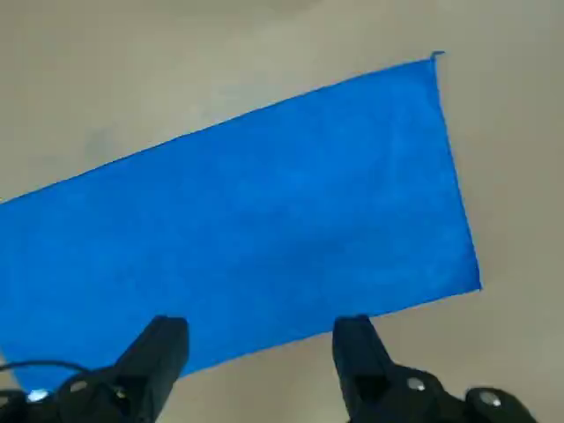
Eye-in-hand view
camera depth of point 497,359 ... 0.54 m.
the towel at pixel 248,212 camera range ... 0.49 m.
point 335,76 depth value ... 0.45 m.
